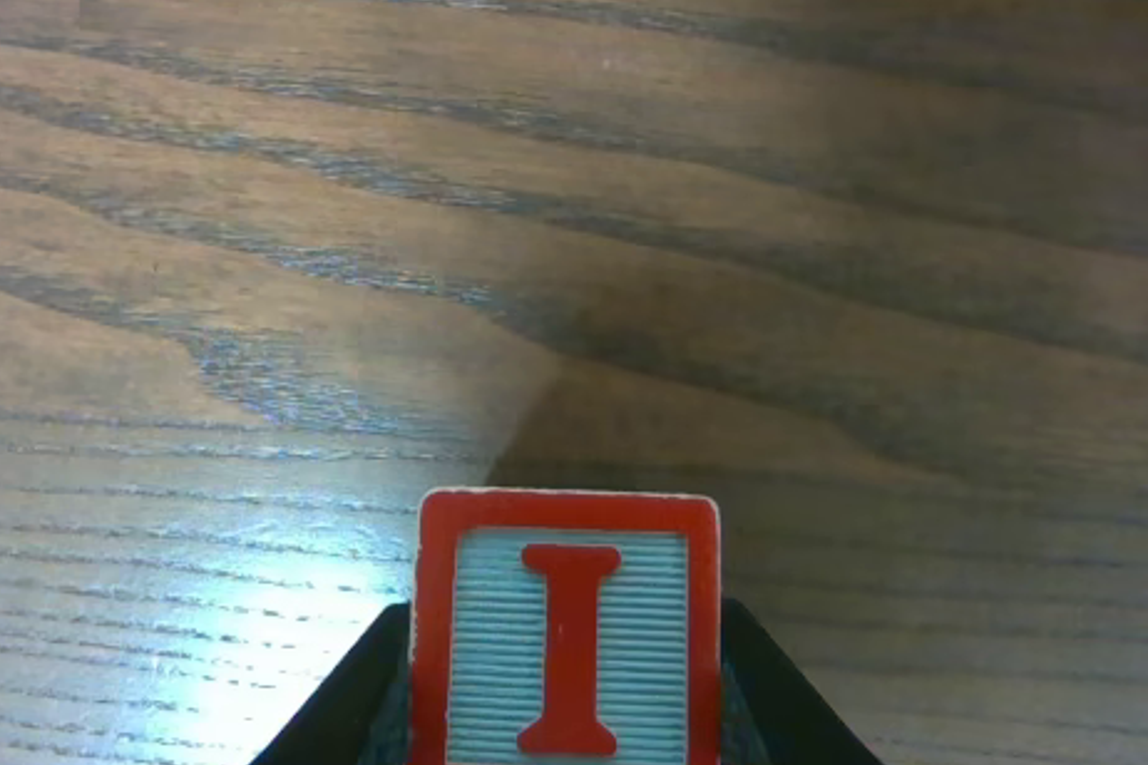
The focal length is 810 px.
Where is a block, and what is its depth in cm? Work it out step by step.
Pixel: (565, 719)
Edges: (412, 647), (718, 657)
Apparent size = √((718 − 412)² + (657 − 647)²) = 306 px
Real size ≈ 3.0 cm
Depth = focal length × real size / apparent size = 810 × 3.0 / 306 = 7.9 cm
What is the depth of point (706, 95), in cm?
11.2
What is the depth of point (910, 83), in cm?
11.1
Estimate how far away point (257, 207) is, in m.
0.12
